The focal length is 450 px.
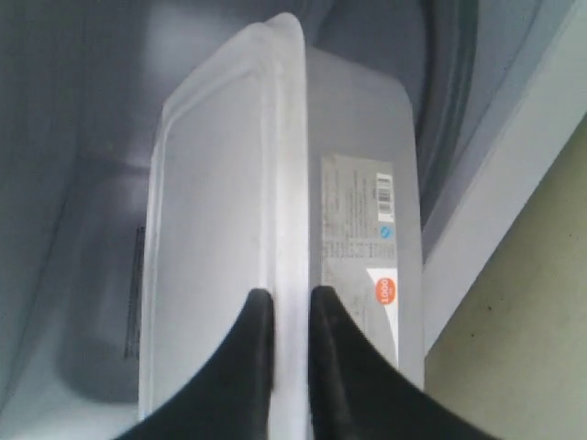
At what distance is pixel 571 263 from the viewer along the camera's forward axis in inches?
7.50

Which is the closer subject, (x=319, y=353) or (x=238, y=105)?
(x=319, y=353)

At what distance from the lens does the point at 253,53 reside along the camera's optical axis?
138mm

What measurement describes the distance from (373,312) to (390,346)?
1.2 centimetres

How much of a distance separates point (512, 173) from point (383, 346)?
0.261ft

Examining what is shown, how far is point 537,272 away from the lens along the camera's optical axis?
0.679 ft

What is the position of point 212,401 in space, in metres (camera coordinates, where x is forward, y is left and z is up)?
(0.068, 0.012, -0.030)

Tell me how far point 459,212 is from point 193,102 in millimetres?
113

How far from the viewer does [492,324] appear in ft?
0.747

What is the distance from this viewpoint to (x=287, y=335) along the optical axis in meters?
0.108

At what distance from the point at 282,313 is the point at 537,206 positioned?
6.16 inches

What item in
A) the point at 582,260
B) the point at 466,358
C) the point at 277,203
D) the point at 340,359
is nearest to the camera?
the point at 340,359

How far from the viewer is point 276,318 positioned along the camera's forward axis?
0.109 meters

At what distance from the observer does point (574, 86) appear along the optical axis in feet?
0.485

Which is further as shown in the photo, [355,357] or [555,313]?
[555,313]

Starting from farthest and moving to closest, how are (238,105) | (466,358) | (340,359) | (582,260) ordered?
(466,358) > (582,260) > (238,105) > (340,359)

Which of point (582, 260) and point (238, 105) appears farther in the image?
point (582, 260)

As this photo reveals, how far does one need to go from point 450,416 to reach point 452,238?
0.123 m

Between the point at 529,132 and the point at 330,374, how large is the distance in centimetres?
12.0

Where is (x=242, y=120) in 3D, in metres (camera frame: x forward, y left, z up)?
(0.143, 0.016, 0.026)

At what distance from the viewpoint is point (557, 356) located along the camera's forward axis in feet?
0.629

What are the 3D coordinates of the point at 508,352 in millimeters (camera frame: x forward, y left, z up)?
(216, -103, -72)

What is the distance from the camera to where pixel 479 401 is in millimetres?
228
